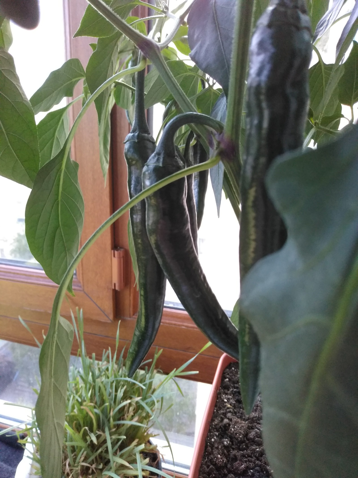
Query: Ignore everything else; how wide is the green stem near (x=111, y=221)? Tell me briefly.
Result: 0.3cm wide.
Query: Whats the length of the curved chili pepper near (x=141, y=237)
Tell me briefly.
Result: About 16.1cm, I think.
Query: Give your best guess for how wide the metal window hinge is. Answer in a sentence.
Result: My estimate is 1.4cm.
Query: The pepper stem near (x=140, y=105) width? Tell me briefly.
Result: Close to 0.5cm.
